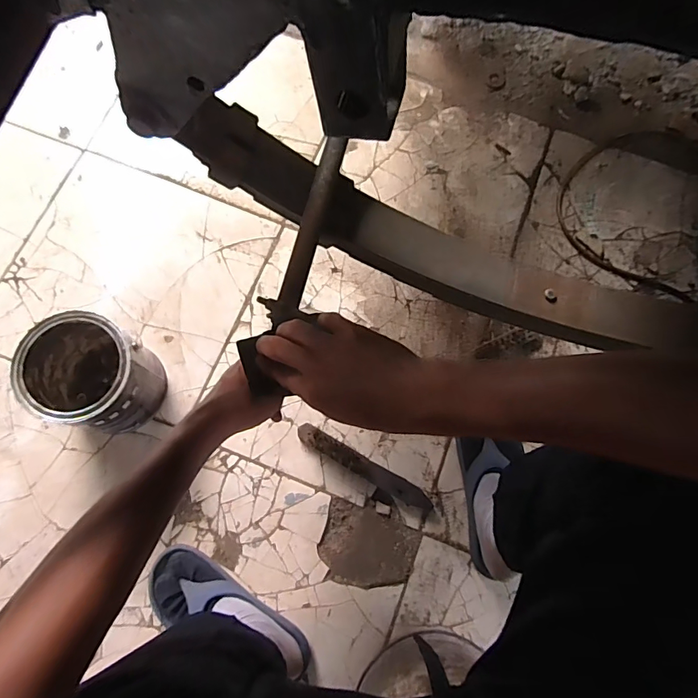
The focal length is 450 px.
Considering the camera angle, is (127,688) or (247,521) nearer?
(127,688)

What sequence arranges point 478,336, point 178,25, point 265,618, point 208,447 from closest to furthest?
point 178,25 < point 208,447 < point 265,618 < point 478,336

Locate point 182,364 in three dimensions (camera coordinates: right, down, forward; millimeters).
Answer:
(-279, 26, 741)

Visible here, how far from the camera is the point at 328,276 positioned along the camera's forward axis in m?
0.80

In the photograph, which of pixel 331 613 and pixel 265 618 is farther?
pixel 331 613

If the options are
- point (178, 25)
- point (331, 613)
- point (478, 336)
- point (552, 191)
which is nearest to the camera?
point (178, 25)

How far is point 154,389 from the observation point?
2.165ft

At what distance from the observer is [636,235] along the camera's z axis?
0.85 meters

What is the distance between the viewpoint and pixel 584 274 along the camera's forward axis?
0.83 meters

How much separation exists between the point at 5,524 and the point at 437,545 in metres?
0.64

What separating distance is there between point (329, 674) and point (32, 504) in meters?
0.50

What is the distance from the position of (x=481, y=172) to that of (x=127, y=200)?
65.9cm

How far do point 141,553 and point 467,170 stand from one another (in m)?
0.83

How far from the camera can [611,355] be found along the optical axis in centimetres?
28.1

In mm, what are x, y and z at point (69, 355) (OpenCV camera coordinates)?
(-420, 11, 661)

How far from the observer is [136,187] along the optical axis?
827 mm

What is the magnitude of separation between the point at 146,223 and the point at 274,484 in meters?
0.52

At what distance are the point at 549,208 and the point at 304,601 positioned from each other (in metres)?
0.80

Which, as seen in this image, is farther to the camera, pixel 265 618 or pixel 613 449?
pixel 265 618

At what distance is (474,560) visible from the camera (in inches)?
25.43

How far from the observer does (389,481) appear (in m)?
0.69

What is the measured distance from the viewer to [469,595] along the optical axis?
25.15 inches

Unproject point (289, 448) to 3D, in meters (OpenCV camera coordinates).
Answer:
(-0.095, 0.158, 0.702)
